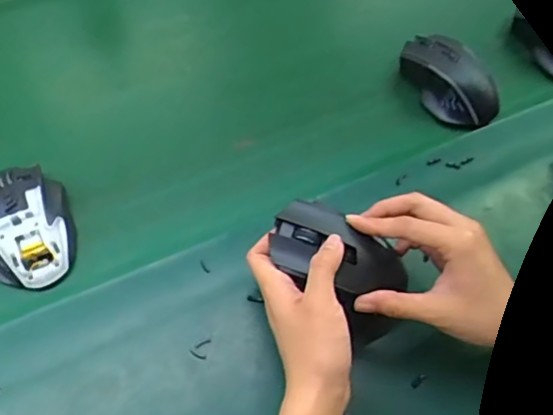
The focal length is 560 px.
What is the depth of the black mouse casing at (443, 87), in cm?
56.8
